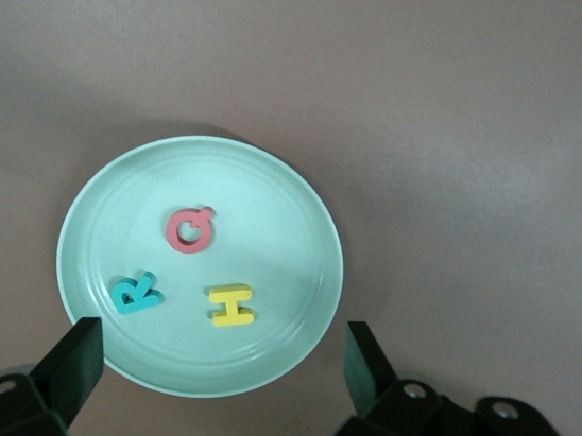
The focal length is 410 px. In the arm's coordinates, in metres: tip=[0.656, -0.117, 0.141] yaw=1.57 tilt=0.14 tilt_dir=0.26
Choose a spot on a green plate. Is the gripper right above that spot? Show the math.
Green plate: pixel (100, 214)
Where the gripper would land: (229, 227)
Offset right in the picture ≈ -0.091 m
Offset up in the picture ≈ 0.015 m
Picture right, in the arm's axes = (cos(yaw), sin(yaw)) = (cos(1.57), sin(1.57)) = (0.001, 1.000)
Picture up, in the arm's axes = (-sin(yaw), cos(yaw)) = (-1.000, 0.001)
Move = offset right × picture right + offset up × picture up = -0.091 × (0.001, 1.000) + 0.015 × (-1.000, 0.001) = (-0.015, -0.091) m
Target = tip + move = (0.656, -0.117) + (-0.015, -0.091) = (0.641, -0.208) m
Distance to move = √((-0.015)² + (-0.091)²) = 0.092 m
Lined up (within 0.02 m)? 0.092 ≥ 0.02, so no
